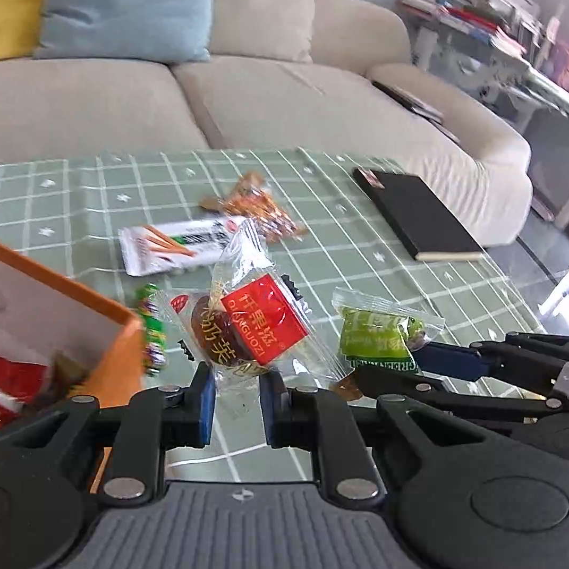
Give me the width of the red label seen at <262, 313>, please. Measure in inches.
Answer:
0.8 inches
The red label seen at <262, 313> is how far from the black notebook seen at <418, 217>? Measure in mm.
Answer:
491 millimetres
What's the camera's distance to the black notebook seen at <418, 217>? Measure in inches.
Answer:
21.3 inches
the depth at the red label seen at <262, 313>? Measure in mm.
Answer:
132 millimetres
